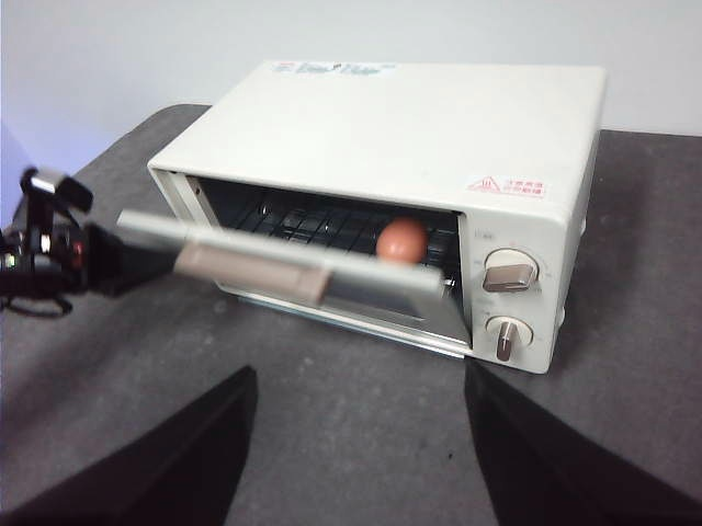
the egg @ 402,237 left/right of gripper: right
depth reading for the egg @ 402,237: 0.458m
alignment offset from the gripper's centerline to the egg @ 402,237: 0.039m right, 0.073m down
